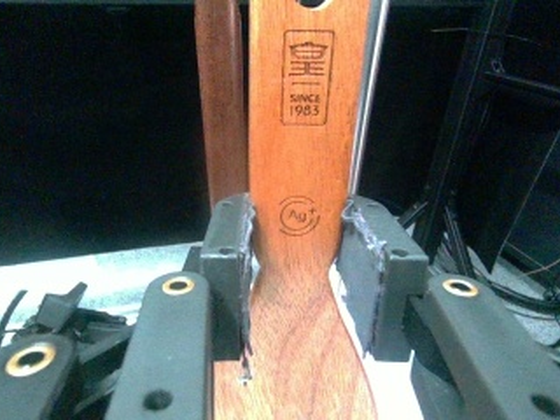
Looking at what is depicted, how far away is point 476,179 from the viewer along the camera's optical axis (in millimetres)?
1388

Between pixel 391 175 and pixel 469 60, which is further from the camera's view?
pixel 391 175

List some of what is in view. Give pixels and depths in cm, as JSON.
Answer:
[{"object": "wooden spatula", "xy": [308, 175], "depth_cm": 9.0}]

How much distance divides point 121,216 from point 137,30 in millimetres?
587

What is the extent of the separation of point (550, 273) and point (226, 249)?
1.71m

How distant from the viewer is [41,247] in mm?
1219

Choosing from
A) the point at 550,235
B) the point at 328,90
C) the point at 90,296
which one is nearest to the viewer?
the point at 328,90

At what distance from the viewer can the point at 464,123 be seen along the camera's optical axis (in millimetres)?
1275

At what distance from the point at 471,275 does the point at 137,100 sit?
4.116ft

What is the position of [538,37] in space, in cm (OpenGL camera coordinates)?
(71.3, 47.8, -108.9)

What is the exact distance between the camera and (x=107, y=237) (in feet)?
4.18

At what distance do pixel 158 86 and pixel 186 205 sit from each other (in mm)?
417

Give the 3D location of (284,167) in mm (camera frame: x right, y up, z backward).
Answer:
(1, 10, -89)

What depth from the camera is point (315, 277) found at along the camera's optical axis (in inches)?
3.98

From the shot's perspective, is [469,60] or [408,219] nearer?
[469,60]

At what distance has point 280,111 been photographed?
8.4 cm

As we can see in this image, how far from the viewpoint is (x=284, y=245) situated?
0.319ft

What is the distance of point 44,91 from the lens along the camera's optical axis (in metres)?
0.98
